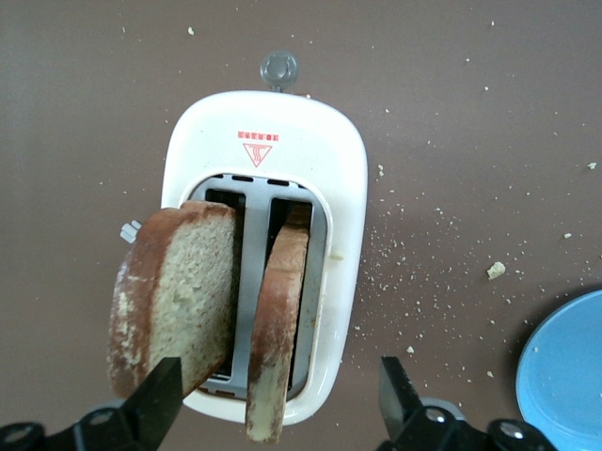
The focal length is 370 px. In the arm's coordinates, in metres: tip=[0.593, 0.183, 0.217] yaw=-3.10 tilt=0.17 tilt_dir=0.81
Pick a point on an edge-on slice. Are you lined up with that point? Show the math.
Edge-on slice: at (277, 329)
Where the gripper would land: (281, 367)
Gap right in the picture ≈ -0.001 m
Gap up in the picture ≈ 0.019 m
Picture right, in the arm's axes = (cos(yaw), sin(yaw)) = (cos(-3.10), sin(-3.10)) = (-0.999, -0.042)
Picture up, in the arm's axes = (-sin(yaw), cos(yaw)) = (0.042, -0.999)
Move = gap right × picture right + gap up × picture up = -0.001 × (-0.999, -0.042) + 0.019 × (0.042, -0.999) = (0.002, -0.019) m
Target = tip + move = (0.593, 0.183) + (0.002, -0.019) = (0.595, 0.164) m
Distance to move = √(0.002² + (-0.019)²) = 0.019 m
Lined up (within 0.02 m)? 0.019 < 0.02, so yes
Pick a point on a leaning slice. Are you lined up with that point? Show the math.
Leaning slice: at (180, 292)
Where the gripper would land: (281, 367)
Gap right in the picture ≈ -0.052 m
Gap up in the picture ≈ 0.029 m
Picture right, in the arm's axes = (cos(yaw), sin(yaw)) = (cos(-3.10), sin(-3.10)) = (-0.999, -0.042)
Picture up, in the arm's axes = (-sin(yaw), cos(yaw)) = (0.042, -0.999)
Move = gap right × picture right + gap up × picture up = -0.052 × (-0.999, -0.042) + 0.029 × (0.042, -0.999) = (0.053, -0.027) m
Target = tip + move = (0.593, 0.183) + (0.053, -0.027) = (0.646, 0.156) m
Distance to move = √(0.053² + (-0.027)²) = 0.059 m
Lined up (within 0.02 m)? 0.059 ≥ 0.02, so no
